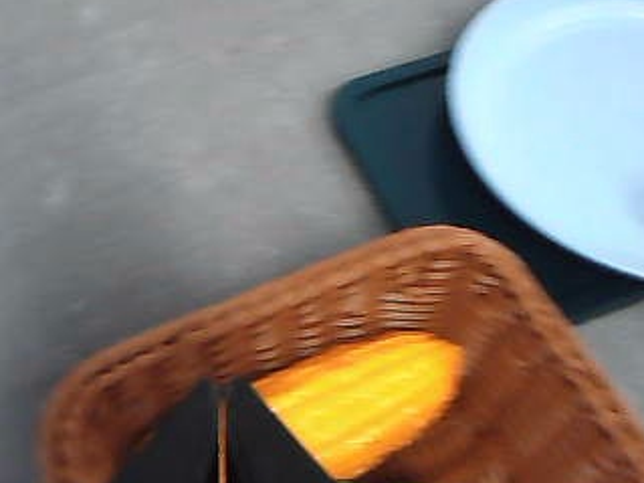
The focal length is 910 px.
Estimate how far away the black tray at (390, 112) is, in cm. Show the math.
True size ≈ 16.8 cm
Opposite edges: (360, 77), (585, 318)
Apparent size = √((585 - 360)² + (318 - 77)²) = 330 px
Distance = focal length · true size / apparent size = 910 · 16.8 / 330 = 46.3 cm
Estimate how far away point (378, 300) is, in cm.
38.0
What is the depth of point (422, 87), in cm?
50.0
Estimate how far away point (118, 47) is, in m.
0.53
